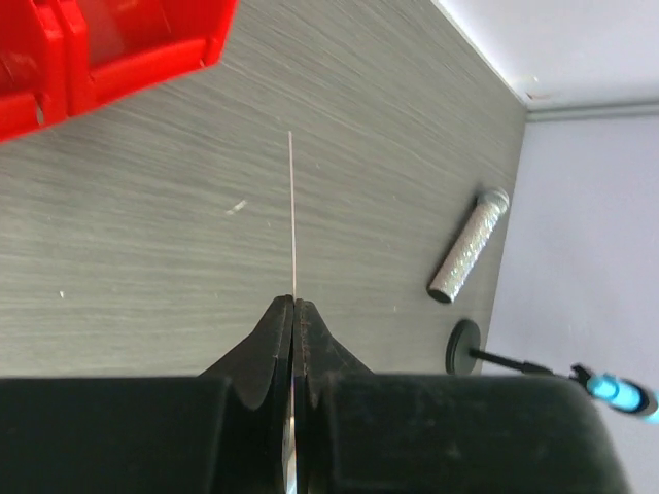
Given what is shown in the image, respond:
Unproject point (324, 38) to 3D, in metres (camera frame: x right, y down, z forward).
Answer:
(-0.005, -0.213, 0.454)

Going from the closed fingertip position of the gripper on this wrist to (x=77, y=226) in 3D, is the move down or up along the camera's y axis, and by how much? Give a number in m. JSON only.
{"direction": "up", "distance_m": 0.033}

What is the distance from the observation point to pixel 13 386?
3.2 centimetres

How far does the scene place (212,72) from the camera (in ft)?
1.183

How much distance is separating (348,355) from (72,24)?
0.217m

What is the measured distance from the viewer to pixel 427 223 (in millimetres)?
665

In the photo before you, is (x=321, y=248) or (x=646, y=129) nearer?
(x=321, y=248)

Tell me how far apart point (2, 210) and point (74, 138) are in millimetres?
65

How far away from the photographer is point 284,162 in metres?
0.434

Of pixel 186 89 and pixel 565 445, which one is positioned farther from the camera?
pixel 186 89

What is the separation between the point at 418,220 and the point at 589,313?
42.7cm

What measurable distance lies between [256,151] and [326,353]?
1.111 feet

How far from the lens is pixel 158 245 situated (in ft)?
1.121

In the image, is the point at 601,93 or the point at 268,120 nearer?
the point at 268,120

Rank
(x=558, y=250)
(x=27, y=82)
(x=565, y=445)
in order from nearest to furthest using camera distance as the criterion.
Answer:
(x=565, y=445), (x=27, y=82), (x=558, y=250)

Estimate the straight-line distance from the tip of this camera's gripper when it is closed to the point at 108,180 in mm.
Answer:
224

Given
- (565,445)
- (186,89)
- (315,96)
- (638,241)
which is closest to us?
(565,445)

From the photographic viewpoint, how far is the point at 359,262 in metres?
0.549

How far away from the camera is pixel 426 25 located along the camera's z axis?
0.596 m

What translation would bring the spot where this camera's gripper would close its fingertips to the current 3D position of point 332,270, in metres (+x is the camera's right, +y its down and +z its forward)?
(0.016, 0.008, 0.361)

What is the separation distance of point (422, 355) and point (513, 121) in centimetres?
48.2

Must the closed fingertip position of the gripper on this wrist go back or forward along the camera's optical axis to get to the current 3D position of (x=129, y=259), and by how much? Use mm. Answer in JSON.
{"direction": "forward", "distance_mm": 177}

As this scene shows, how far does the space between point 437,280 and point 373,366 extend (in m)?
0.170

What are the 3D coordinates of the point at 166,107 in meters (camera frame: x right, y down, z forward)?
(-0.125, -0.107, 0.333)

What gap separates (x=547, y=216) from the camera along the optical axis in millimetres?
902

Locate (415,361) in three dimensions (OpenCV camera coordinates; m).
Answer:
(0.130, 0.175, 0.689)

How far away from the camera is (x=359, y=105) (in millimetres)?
512
